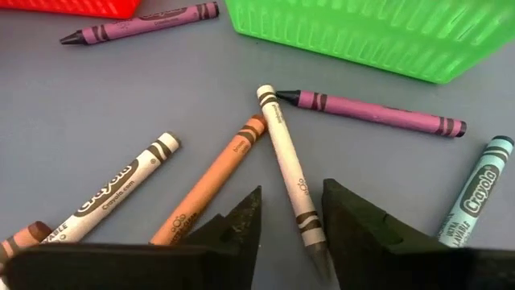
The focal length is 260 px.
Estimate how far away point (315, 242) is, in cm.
9.0
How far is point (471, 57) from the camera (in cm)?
10.9
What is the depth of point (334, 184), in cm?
9.6
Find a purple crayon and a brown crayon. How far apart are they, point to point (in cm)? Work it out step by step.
Purple crayon: pixel (417, 121), depth ≈ 11.1 cm
Brown crayon: pixel (178, 225), depth ≈ 9.1 cm
Offset across the image ≈ 10.3 cm
Depth offset = 11.1 - 9.1 = 2.0 cm
Distance = √(offset across the image² + depth offset²) = √(10.3² + 2.0²) = 10.5 cm
